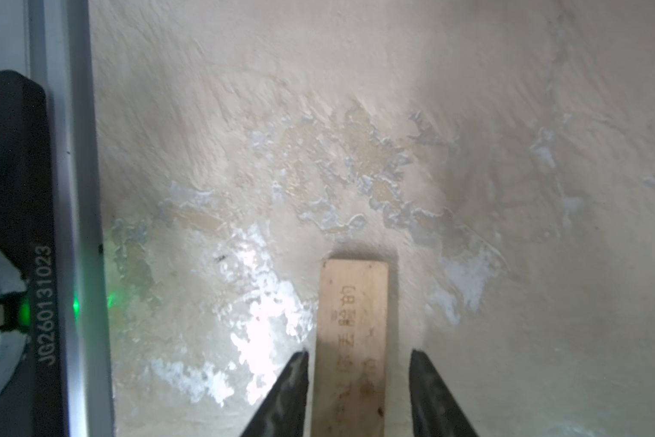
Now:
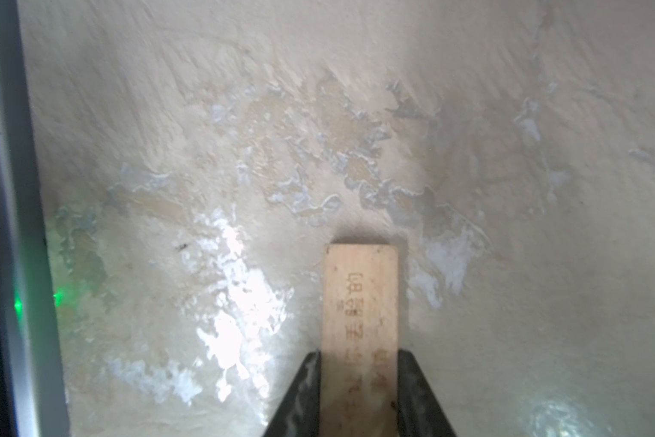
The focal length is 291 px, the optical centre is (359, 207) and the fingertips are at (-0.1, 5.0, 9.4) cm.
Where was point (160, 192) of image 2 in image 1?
[203, 208]
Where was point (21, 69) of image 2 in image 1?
[90, 98]
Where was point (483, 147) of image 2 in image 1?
[500, 173]
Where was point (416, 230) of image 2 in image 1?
[435, 250]
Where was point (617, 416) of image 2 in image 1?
out of view
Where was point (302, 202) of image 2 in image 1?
[330, 220]
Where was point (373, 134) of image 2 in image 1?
[396, 159]
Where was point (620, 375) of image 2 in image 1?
[639, 399]
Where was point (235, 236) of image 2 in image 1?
[268, 250]
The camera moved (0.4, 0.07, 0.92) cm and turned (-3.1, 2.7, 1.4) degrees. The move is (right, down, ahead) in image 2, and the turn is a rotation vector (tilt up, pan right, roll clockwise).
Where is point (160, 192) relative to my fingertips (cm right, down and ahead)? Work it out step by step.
Same point in image 1: (203, 208)
Lens distortion: small
Corrected for the turn = (203, 208) rotated by (3.1, -2.7, -1.4) degrees = (185, 196)
Shift in x = 185 - 160 = 25 px
Pixels from centre = 185 - 359 = -174 px
Depth = (focal length * move right - pixels from centre * move ahead) / shift = (291 * 0.4 - (-174) * 0.92) / 25 = (116.4 - (-160.08)) / 25 = 276.48 / 25 = 11.1 cm
Right of the camera = (x - centre x) * depth / focal length = (160 - 359) * 11.1 / 291 = -7.6 cm
Down from the camera = (y - centre y) * depth / focal length = (192 - 207) * 11.1 / 291 = -0.6 cm
From the fingertips = (right, down, depth) - fingertips = (-7.6, -0.6, 11.1) - (-0.1, 5.0, 9.4) = (-7.5, -5.6, 1.7) cm
Would closing now pinch that exact spot? no
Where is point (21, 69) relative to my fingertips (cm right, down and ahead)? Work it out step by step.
Same point in image 1: (90, 98)
Lens distortion: small
Corrected for the turn = (90, 98) rotated by (3.1, -2.7, -1.4) degrees = (54, 81)
Shift in x = 54 - 21 = 33 px
Pixels from centre = 54 - 359 = -305 px
Depth = (focal length * move right - pixels from centre * move ahead) / shift = (291 * 0.4 - (-305) * 0.92) / 33 = (116.4 - (-280.6)) / 33 = 397 / 33 = 12.0 cm
Right of the camera ≈ -14.0 cm
Down from the camera ≈ -5.4 cm
From the fingertips = (right, down, depth) - fingertips = (-14.0, -5.4, 12.0) - (-0.1, 5.0, 9.4) = (-13.9, -10.4, 2.6) cm
Would closing now pinch that exact spot? no
